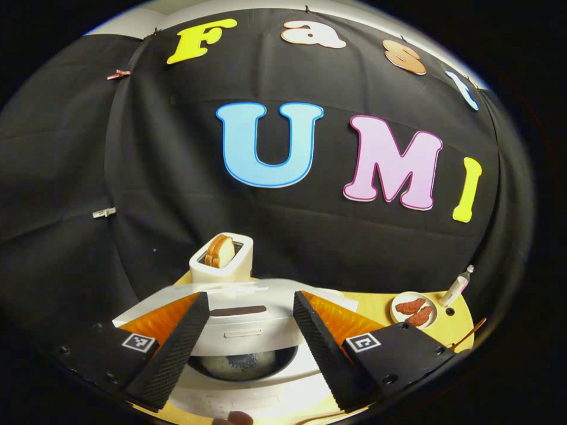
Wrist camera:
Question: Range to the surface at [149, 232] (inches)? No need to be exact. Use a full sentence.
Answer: The surface at [149, 232] sits 25 inches from the camera.

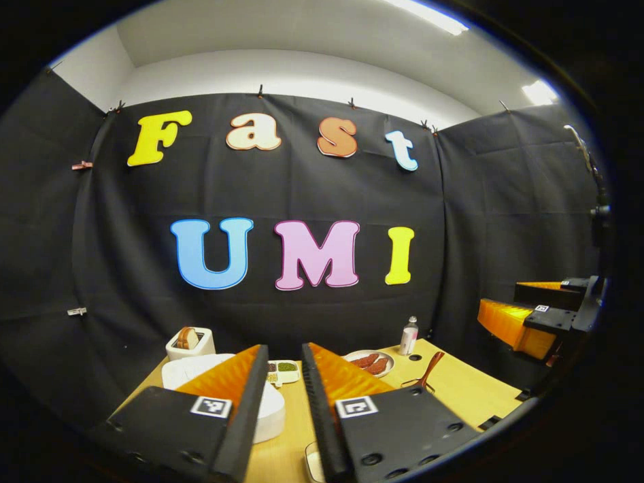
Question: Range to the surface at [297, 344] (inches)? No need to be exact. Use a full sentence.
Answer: The surface at [297, 344] sits 32 inches from the camera.

